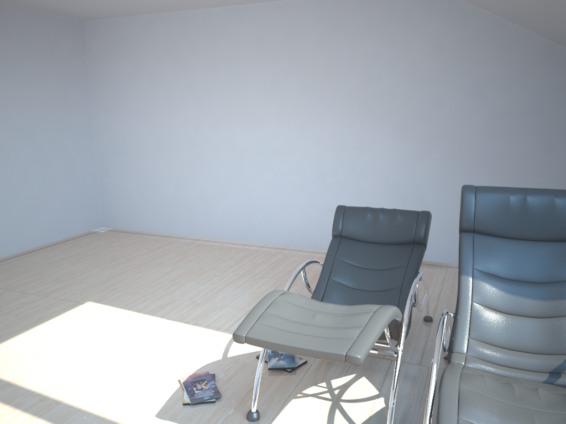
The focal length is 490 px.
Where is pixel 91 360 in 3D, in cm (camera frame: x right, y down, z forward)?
(-135, 105, 344)

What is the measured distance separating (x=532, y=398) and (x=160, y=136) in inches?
218

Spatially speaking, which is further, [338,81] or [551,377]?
[338,81]

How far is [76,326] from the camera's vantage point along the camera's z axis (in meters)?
3.99

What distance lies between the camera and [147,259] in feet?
19.1

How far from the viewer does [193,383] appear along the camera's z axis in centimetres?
309

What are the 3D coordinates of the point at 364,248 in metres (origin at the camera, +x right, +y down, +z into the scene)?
(0.62, 0.28, 3.73)

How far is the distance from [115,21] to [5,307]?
398 cm

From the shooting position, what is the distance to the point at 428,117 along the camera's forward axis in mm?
5205

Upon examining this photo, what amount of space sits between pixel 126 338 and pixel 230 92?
3.39 meters

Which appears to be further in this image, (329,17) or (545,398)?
(329,17)

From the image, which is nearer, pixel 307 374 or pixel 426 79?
pixel 307 374

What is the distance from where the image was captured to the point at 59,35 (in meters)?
6.32

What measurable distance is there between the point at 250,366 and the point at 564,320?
1927mm

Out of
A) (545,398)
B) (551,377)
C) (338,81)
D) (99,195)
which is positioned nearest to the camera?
(545,398)

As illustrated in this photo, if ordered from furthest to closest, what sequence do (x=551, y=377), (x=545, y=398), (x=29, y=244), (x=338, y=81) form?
(x=29, y=244) → (x=338, y=81) → (x=551, y=377) → (x=545, y=398)

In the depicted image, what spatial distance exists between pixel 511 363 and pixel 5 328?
3.73 meters

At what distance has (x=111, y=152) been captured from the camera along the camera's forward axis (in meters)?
6.93

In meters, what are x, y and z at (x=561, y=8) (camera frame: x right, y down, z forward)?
(1.92, -1.40, 3.38)

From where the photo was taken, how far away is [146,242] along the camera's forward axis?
6571 millimetres

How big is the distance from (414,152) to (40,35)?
15.6ft

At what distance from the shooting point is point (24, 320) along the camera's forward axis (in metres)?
4.12

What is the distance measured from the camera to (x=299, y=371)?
10.7 feet
